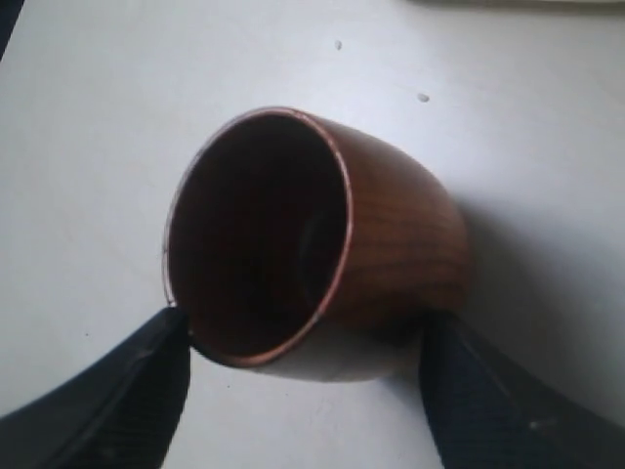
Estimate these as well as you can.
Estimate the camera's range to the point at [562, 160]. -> The depth is 0.153 meters.
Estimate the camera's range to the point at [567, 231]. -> The depth is 0.147 meters.
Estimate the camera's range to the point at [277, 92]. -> The depth is 0.238 meters.
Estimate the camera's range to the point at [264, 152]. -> The depth is 0.146 meters.
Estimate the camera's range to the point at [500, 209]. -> The depth is 0.161 meters.
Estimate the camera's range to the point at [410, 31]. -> The depth is 0.198 meters.
